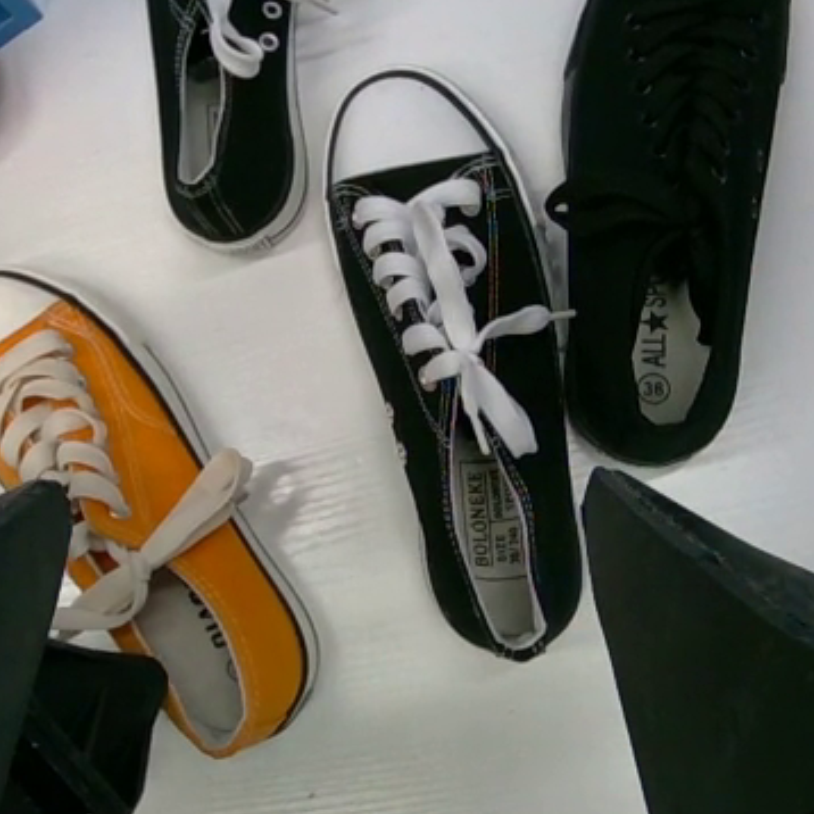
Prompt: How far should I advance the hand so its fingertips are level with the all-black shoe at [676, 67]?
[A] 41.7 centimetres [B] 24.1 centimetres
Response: B

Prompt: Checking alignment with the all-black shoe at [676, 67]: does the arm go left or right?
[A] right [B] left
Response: A

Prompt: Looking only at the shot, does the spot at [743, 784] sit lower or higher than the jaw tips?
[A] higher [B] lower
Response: B

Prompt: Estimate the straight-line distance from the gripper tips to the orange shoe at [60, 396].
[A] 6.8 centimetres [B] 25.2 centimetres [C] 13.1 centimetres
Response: B

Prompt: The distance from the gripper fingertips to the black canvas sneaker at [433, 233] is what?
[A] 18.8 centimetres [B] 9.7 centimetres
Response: A

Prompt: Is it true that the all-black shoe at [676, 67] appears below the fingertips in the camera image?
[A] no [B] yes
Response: A

